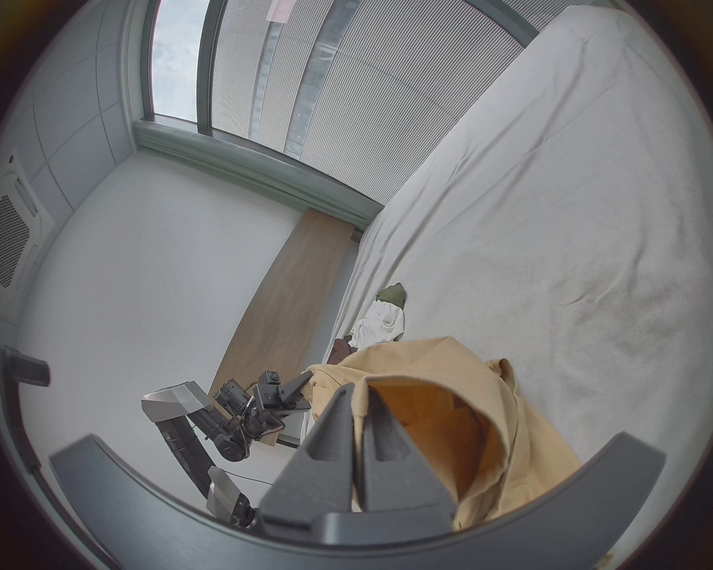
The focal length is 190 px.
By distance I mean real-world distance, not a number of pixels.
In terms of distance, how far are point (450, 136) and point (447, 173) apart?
333 mm

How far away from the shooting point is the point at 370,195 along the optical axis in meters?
1.32

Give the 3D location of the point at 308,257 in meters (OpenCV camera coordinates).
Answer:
(-0.308, -0.181, 1.219)

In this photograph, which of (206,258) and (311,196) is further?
(311,196)

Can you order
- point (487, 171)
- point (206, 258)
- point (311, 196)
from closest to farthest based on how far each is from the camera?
point (487, 171), point (206, 258), point (311, 196)

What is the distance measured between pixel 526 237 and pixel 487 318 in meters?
0.14

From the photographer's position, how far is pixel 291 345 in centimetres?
96.8

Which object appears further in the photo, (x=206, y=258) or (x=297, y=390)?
(x=206, y=258)

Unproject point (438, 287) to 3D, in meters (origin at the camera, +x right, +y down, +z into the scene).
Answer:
(0.182, 0.005, 0.403)

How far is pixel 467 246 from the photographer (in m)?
0.36

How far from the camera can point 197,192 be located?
114.6 centimetres

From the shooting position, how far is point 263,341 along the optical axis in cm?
92.5

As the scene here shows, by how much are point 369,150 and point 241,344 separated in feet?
4.41

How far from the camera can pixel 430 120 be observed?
80.8cm

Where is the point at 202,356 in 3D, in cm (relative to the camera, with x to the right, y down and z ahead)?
(-80.0, 37.0, 80.4)

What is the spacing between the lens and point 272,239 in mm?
1256

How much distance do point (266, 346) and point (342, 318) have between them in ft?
1.40

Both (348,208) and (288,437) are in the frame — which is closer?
(288,437)

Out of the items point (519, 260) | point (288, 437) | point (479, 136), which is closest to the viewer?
point (519, 260)

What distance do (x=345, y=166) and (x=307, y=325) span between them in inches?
42.01

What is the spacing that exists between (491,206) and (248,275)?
120.4 cm

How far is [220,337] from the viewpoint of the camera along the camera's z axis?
88.2 centimetres

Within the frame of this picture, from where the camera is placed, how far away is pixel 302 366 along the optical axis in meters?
0.94
